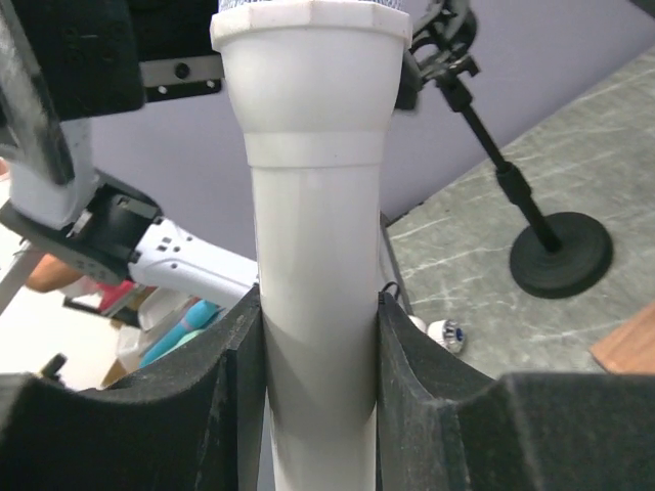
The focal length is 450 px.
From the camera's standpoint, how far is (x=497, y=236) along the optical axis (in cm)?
57.0

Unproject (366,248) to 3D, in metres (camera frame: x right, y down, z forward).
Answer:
(0.010, 0.001, 0.116)

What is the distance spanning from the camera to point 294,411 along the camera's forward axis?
0.405ft

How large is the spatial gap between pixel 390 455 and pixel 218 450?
0.117 feet

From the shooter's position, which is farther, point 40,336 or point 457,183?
point 40,336

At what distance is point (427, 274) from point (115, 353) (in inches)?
104.75

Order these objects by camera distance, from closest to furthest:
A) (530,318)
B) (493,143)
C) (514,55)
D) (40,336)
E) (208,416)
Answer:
(208,416)
(493,143)
(530,318)
(514,55)
(40,336)

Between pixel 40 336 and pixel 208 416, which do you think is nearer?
pixel 208 416

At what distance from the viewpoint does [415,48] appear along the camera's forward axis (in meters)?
0.367

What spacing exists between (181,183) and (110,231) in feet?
0.910

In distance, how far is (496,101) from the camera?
66.0 centimetres

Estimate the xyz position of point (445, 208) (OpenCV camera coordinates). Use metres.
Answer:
(0.181, -0.057, 0.671)

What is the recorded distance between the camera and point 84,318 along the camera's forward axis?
9.071 ft

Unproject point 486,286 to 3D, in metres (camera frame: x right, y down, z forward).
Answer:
(0.194, 0.051, 0.535)

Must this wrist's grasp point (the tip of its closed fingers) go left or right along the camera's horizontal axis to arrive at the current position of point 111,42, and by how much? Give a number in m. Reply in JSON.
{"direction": "left", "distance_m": 0.070}

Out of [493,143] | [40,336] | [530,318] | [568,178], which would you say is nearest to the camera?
[493,143]

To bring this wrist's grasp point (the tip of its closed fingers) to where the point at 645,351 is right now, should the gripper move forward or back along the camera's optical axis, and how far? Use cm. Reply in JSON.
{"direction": "forward", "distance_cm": 22.1}

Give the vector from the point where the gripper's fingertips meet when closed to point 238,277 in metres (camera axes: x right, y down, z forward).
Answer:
(-0.091, 0.016, 0.318)

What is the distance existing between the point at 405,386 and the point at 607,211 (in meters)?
0.519

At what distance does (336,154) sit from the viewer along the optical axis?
0.342 feet

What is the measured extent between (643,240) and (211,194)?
595 mm

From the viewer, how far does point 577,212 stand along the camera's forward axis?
1.621ft

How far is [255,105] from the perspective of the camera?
103mm

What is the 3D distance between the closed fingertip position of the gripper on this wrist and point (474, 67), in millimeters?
284

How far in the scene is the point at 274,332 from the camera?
4.76 inches

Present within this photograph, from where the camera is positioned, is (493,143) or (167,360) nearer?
(167,360)

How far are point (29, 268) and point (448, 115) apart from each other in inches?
31.11
